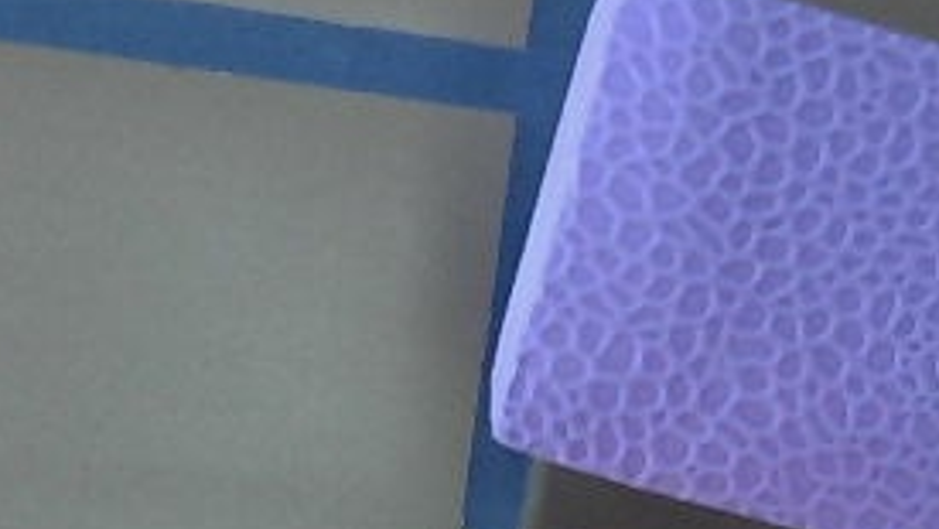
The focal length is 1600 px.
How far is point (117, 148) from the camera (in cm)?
24.1
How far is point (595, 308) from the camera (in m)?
0.18
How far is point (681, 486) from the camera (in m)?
0.19
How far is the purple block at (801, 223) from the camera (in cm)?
18.5
